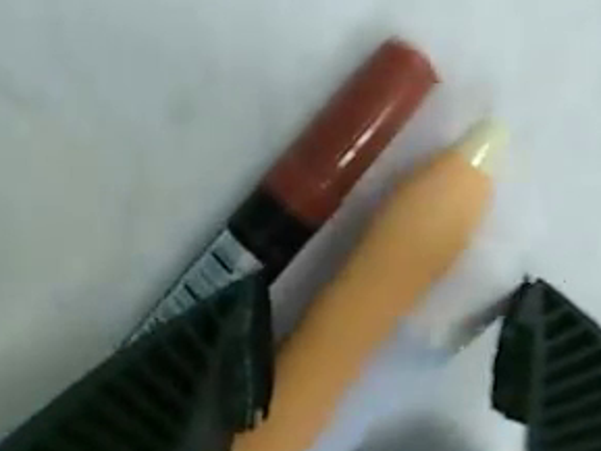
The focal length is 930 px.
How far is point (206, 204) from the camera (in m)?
0.13
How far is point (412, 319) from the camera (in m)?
0.14
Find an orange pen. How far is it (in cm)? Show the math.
Position in the image: (429, 219)
Endpoints: (307, 315), (369, 360)
Span in pixels = sqrt((369 - 307)**2 + (360 - 315)**2) = 77 px
Actual span ~ 1.1 cm
Depth = focal length * actual span / span in pixels = 930 * 1.1 / 77 = 13.3 cm
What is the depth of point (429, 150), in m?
0.13
